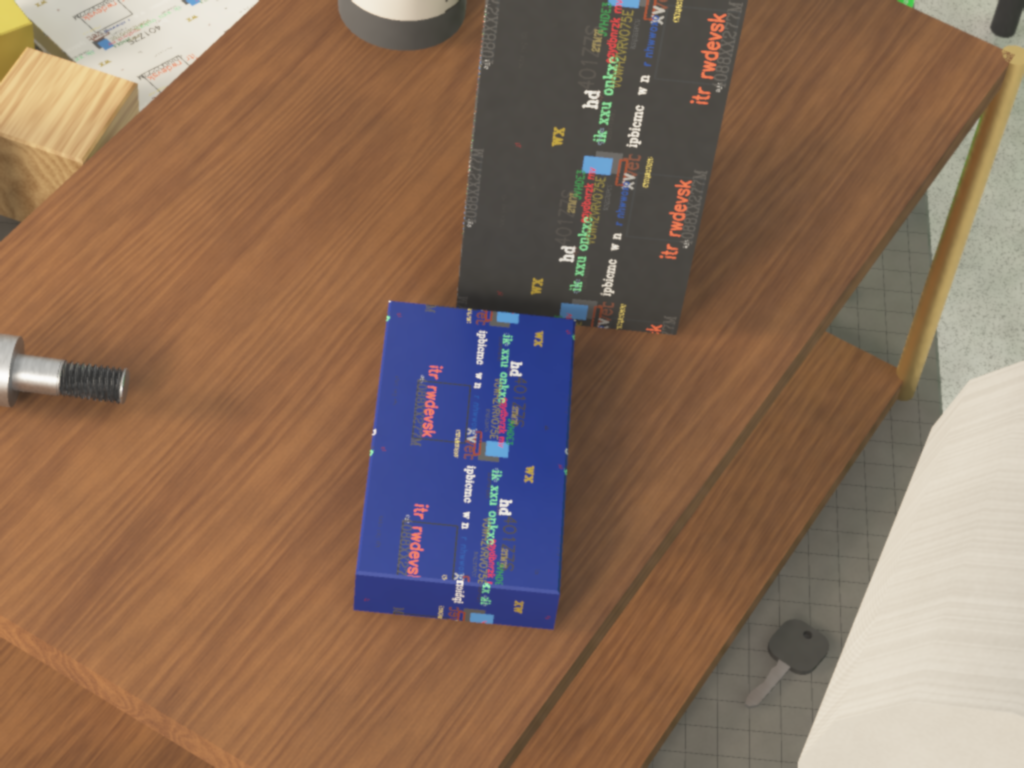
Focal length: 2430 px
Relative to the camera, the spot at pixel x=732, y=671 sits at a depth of 98.1 cm.
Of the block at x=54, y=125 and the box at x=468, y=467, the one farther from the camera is the block.
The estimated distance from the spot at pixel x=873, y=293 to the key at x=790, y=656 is 20.8 cm.
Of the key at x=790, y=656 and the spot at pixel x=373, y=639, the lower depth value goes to the spot at pixel x=373, y=639.
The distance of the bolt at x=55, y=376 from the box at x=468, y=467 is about 13.4 cm.
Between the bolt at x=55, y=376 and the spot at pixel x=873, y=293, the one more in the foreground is the bolt at x=55, y=376.
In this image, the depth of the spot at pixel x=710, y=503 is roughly 101.7 cm.
